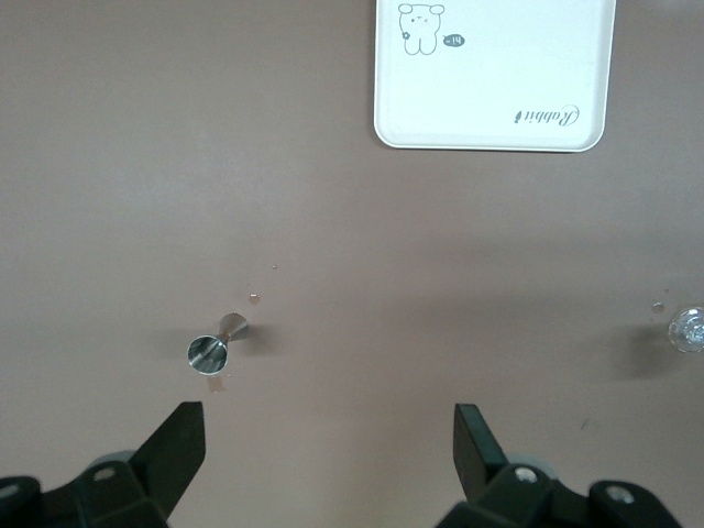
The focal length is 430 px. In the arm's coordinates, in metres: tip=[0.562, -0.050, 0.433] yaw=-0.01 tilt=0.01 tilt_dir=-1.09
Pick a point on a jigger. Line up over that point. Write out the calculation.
Jigger: at (209, 349)
Spot straight below the gripper: (346, 282)
Gap right in the picture ≈ -0.161 m
Gap up in the picture ≈ -0.061 m
Picture right, in the arm's axes = (cos(yaw), sin(yaw)) = (cos(-0.01), sin(-0.01)) = (1.000, -0.010)
Picture up, in the arm's axes = (-sin(yaw), cos(yaw)) = (0.010, 1.000)
Move = gap right · picture right + gap up · picture up = -0.161 · (1.000, -0.010) + (-0.061) · (0.010, 1.000) = (-0.162, -0.059) m
New position = tip + move = (0.562, -0.050) + (-0.162, -0.059) = (0.400, -0.109) m
Length of the move = √((-0.162)² + (-0.059)²) = 0.172 m
Lined up before moving (within 0.02 m)? 0.172 ≥ 0.02, so no
